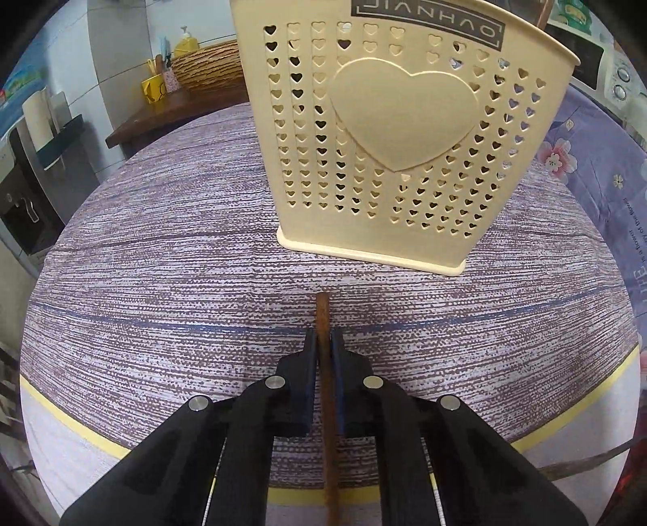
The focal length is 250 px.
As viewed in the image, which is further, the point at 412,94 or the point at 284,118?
the point at 284,118

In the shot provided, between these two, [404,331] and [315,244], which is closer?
[404,331]

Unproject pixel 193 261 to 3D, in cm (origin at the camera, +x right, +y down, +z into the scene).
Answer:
(-9.4, -0.7, 16.0)

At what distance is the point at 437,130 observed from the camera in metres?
0.079

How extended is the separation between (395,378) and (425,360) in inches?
0.79

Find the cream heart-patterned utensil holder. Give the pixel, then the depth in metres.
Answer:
(404, 141), 0.087 metres

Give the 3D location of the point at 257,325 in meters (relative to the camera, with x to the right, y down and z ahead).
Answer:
(-0.038, 0.030, 0.135)

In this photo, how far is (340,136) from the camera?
9.3 cm

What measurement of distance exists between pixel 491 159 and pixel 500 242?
0.386 ft

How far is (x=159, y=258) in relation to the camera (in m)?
0.162

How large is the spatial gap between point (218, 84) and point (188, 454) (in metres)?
0.725

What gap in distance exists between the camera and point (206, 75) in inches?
16.96

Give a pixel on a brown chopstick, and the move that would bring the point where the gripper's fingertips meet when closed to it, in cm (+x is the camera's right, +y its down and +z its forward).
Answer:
(323, 319), offset (0.0, -0.9, 0.1)

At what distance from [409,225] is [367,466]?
0.127 m

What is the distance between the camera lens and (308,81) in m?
0.074

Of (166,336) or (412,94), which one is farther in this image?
(166,336)

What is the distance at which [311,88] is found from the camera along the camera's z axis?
7.6cm

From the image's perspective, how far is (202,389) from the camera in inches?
4.40

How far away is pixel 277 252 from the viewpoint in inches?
6.45
